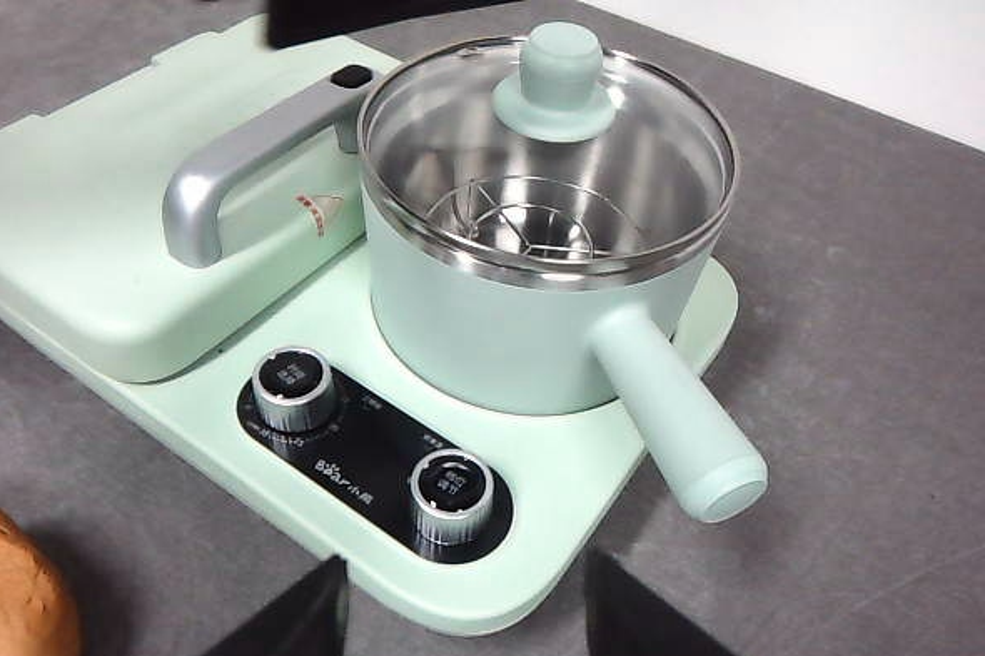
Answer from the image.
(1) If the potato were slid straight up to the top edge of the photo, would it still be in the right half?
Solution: No
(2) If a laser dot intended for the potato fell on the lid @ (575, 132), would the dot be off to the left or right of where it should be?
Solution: Right
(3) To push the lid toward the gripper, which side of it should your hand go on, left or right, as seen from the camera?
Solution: Right
